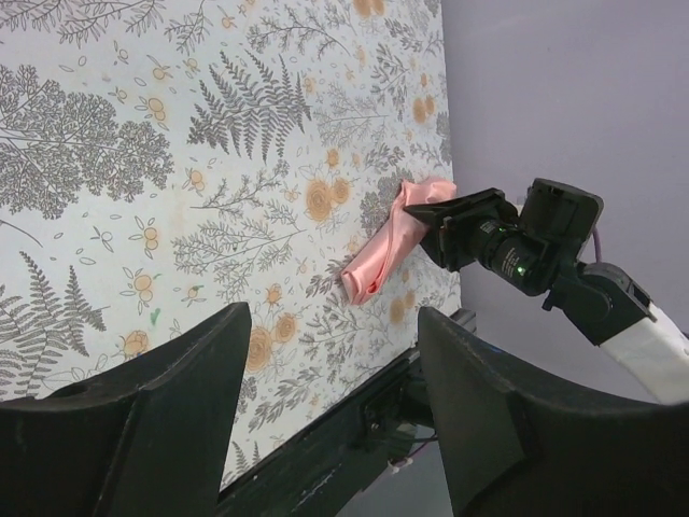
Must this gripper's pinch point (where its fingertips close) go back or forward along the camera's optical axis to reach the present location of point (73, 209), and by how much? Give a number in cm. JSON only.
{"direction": "forward", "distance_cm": 12.1}

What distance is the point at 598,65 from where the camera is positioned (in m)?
0.622

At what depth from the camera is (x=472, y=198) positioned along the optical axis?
529 mm

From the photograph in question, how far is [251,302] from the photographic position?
0.389m

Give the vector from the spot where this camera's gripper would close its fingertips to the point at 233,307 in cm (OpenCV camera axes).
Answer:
(-3.2, -0.3, -1.2)

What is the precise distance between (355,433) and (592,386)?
0.467 metres

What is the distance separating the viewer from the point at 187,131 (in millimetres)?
334

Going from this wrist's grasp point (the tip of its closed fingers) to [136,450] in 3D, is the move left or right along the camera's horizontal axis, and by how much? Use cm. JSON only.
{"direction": "left", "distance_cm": 3.1}

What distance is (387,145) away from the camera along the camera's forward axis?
1.862 ft

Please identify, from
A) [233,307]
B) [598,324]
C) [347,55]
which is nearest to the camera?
[233,307]

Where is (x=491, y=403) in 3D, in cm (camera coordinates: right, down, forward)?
(2.9, 2.6, 7.9)

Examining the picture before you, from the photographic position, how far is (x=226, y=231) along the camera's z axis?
14.41 inches

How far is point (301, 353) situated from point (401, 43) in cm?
45.0

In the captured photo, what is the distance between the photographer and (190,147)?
0.335 metres

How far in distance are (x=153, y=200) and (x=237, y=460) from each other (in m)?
0.240

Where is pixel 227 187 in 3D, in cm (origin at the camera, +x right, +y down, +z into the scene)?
(-9.4, -6.4, 36.5)

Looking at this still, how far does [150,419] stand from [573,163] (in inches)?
29.37

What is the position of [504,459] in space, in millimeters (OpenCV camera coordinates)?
(29, 34, 73)

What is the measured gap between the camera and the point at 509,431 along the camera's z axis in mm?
71

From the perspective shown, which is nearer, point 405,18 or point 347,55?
point 347,55

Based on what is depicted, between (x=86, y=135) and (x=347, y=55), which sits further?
(x=347, y=55)

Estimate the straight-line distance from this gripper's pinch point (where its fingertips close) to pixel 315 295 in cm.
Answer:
31.3

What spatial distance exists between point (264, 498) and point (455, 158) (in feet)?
2.054

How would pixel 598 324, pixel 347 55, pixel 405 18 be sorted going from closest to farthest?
pixel 598 324 → pixel 347 55 → pixel 405 18

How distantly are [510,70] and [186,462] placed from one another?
77.1 cm

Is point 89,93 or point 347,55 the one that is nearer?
point 89,93

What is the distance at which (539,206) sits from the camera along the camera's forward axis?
429 mm
